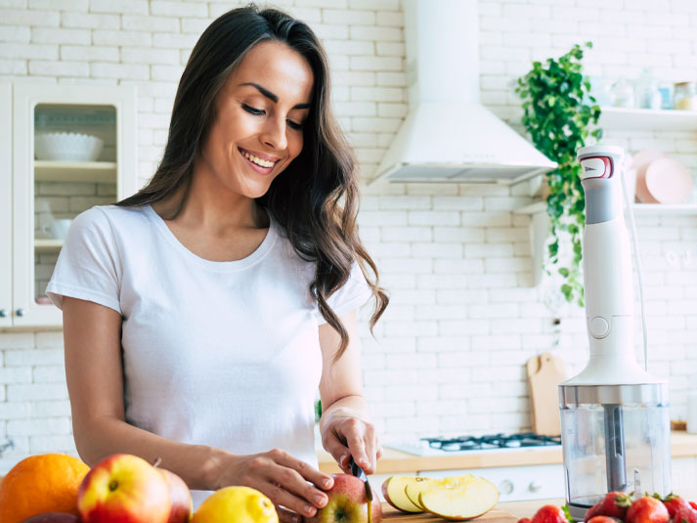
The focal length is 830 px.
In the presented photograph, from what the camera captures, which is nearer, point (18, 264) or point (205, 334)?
point (205, 334)

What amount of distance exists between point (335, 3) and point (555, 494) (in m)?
2.31

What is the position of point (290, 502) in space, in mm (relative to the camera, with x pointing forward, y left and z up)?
(1045, 73, -304)

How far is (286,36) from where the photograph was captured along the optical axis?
1.54m

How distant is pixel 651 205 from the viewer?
365 centimetres

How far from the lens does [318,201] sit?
66.0 inches

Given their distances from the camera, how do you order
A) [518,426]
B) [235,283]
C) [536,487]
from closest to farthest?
[235,283] → [536,487] → [518,426]

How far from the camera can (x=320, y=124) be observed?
1.59 meters

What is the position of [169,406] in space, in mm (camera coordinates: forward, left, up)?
(1427, 307, -248)

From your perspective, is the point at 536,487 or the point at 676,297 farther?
the point at 676,297

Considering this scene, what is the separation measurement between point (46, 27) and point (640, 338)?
3062mm

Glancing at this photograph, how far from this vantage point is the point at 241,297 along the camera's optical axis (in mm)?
1511

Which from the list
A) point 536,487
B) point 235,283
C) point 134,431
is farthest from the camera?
point 536,487

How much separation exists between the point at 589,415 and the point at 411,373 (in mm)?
2441

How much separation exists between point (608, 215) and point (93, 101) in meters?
2.54

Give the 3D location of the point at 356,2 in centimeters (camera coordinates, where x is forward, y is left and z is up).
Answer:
(380, -4, 118)

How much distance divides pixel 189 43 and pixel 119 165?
2.37 feet

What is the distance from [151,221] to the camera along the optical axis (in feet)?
5.03

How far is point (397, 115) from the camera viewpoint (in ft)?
12.5

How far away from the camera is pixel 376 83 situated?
12.4 feet

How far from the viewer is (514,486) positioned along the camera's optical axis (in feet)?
10.2

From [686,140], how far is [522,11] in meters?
1.04
